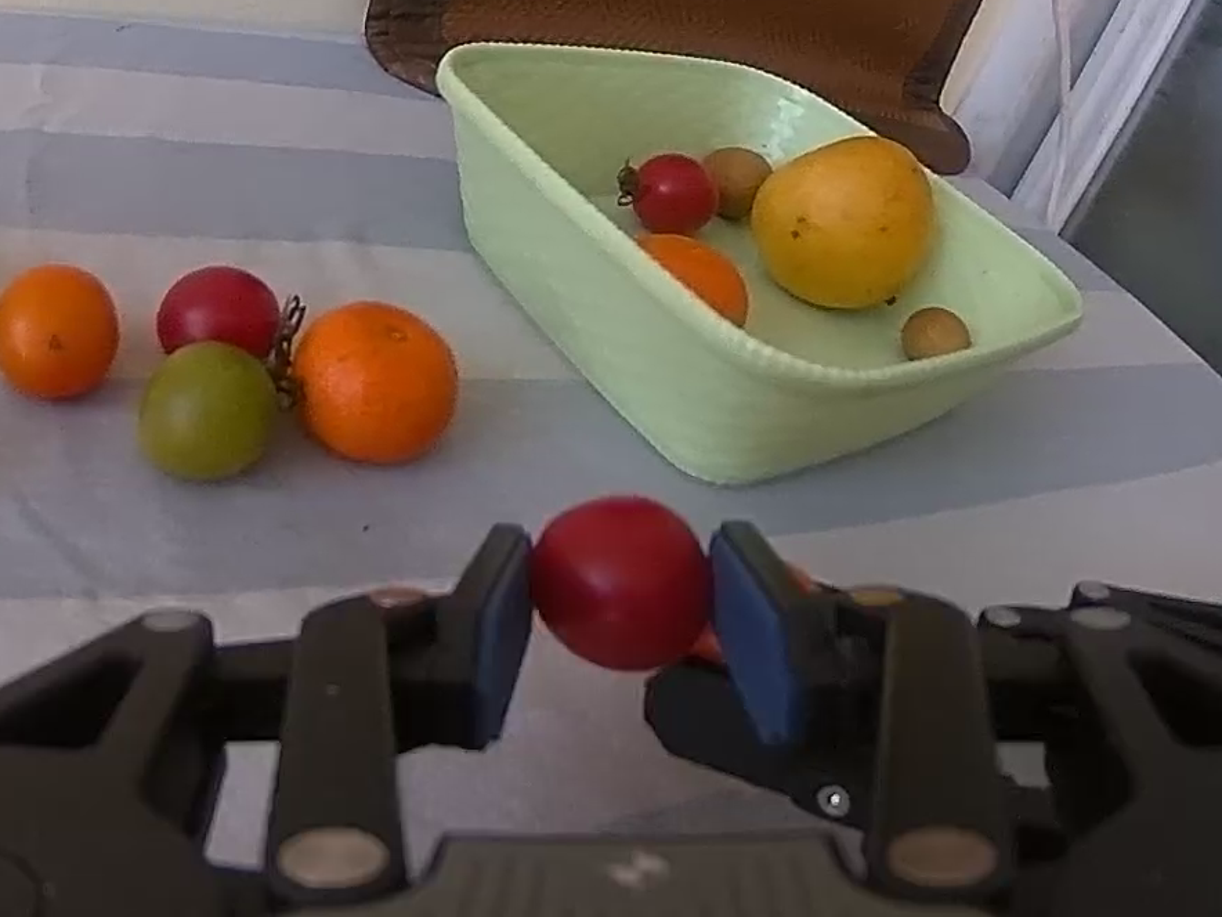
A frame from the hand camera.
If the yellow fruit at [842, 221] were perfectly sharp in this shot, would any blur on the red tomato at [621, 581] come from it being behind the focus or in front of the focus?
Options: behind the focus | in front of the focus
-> in front of the focus
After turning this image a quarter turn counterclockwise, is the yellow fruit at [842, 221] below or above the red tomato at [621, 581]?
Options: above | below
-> above
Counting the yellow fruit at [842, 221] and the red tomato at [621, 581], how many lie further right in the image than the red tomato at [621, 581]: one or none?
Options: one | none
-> one
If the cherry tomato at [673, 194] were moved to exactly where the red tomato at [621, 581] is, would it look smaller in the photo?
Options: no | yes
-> no
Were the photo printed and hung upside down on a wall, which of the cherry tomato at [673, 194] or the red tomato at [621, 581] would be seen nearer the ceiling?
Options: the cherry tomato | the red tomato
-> the red tomato
